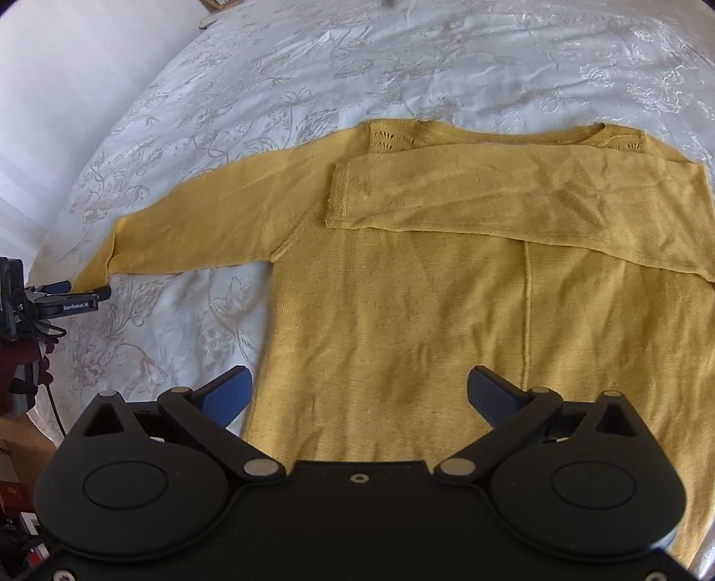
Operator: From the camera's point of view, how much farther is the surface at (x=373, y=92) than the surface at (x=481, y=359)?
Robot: about 5.3in
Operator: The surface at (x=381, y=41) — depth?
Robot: about 15.3in
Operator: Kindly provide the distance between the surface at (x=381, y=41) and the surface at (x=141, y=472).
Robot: about 21.2in
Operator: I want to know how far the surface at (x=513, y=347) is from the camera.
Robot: about 7.8in
